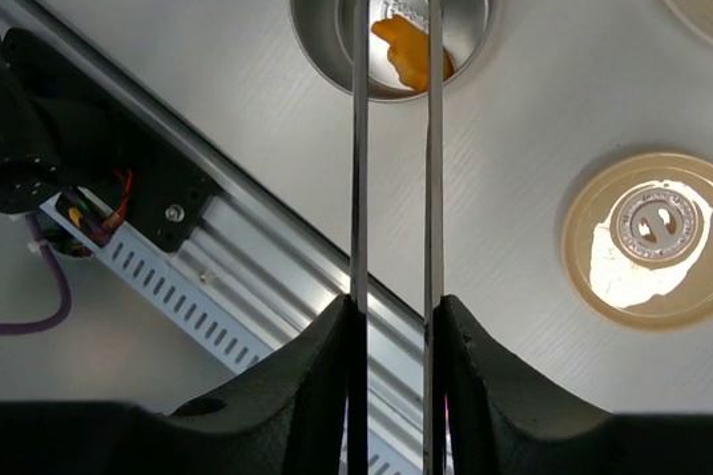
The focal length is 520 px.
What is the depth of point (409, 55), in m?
0.30
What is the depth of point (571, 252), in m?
0.34
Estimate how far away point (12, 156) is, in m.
0.28
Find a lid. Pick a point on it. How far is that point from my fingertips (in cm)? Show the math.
Where the fingertips would meet: at (395, 301), depth ≈ 14.9 cm
Lid: at (661, 236), depth ≈ 32.2 cm
Ahead = object depth - fingertip depth = 32.2 - 14.9 = 17.3 cm
Right of the fingertips ≈ 16.1 cm
Down from the fingertips ≈ -1.7 cm
Distance = √(ahead² + right² + down²) = √(17.3² + 16.1² + (-1.7)²) = 23.7 cm
